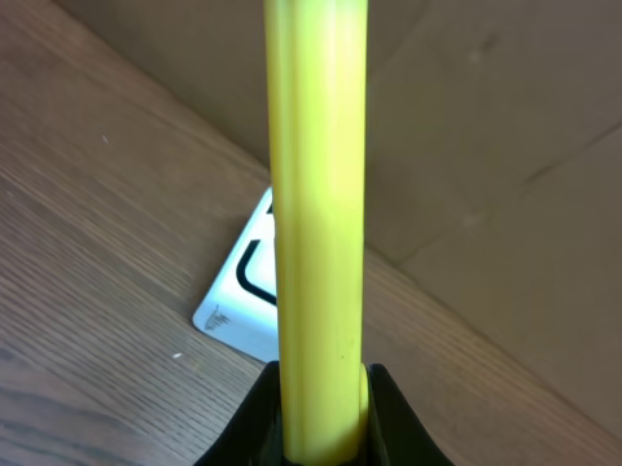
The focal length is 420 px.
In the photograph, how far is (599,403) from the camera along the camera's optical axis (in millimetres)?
441

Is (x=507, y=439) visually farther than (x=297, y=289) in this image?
Yes

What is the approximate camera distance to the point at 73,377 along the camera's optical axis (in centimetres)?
28.8

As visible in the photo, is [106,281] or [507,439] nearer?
[106,281]

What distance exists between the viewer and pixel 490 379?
0.434 m

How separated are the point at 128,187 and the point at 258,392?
1.065 ft

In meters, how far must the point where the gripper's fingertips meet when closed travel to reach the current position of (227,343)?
0.255

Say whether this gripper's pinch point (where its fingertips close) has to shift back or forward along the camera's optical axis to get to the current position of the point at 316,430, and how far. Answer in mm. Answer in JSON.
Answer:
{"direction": "back", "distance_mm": 23}

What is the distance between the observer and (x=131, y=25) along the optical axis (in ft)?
1.297

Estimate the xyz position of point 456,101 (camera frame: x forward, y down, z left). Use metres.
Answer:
(0.294, -0.094, -0.104)

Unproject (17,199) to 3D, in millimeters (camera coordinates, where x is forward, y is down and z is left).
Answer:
(321, -25, 218)

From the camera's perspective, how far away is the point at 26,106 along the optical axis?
1.159ft

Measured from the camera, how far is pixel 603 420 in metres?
0.458

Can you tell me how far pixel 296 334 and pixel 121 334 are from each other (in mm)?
283

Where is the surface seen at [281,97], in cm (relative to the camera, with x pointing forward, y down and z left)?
(6.3, -2.0, 0.4)

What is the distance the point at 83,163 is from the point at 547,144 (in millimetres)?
358

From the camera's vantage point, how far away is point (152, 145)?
387 millimetres

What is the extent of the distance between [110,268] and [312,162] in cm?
30.8

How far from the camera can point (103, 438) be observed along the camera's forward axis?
0.922ft

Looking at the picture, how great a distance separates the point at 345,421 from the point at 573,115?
273mm

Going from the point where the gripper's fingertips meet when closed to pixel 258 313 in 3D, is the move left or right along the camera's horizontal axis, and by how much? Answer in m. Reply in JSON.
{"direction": "left", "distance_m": 0.041}

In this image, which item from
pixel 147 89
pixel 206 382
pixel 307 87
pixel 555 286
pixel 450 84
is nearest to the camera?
pixel 307 87

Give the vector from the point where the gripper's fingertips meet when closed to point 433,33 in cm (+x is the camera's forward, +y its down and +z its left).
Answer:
(17.7, -16.7, -7.6)

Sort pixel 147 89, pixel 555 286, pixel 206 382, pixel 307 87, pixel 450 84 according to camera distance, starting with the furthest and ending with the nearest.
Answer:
1. pixel 147 89
2. pixel 555 286
3. pixel 206 382
4. pixel 450 84
5. pixel 307 87

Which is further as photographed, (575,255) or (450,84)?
(575,255)

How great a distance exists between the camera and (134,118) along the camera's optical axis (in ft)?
1.280

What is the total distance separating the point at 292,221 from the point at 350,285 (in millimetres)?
14
